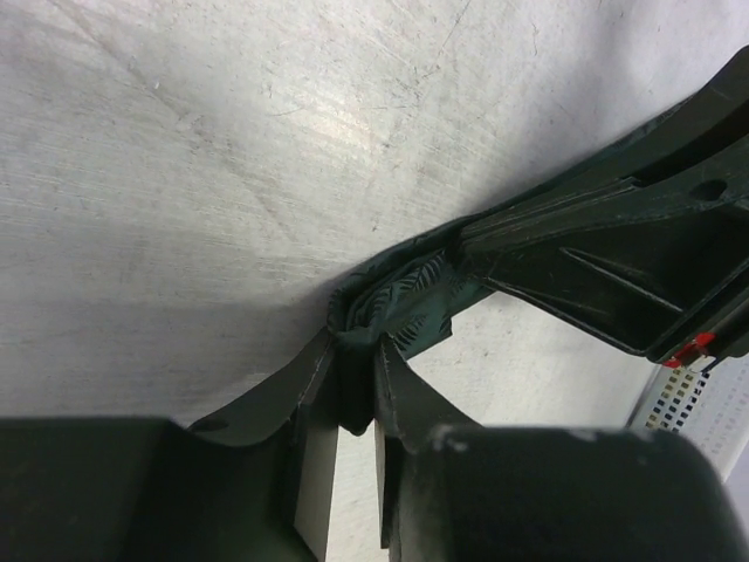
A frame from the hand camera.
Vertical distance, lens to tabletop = 10.6 cm
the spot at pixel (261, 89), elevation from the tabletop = 0.0 cm
